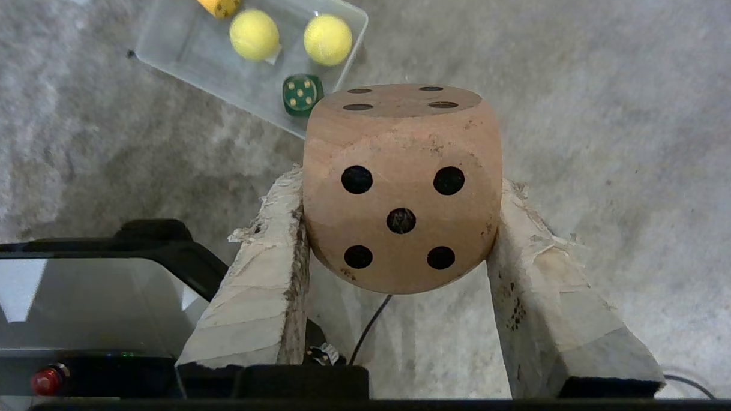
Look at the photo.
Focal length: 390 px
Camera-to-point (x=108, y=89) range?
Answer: approx. 58.7 cm
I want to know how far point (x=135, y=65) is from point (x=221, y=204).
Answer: approx. 24.7 cm
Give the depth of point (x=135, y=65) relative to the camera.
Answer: approx. 58.1 cm
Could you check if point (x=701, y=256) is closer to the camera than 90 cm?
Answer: yes
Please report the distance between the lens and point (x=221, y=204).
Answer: approx. 59.8 cm
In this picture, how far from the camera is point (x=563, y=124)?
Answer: approx. 55.8 cm
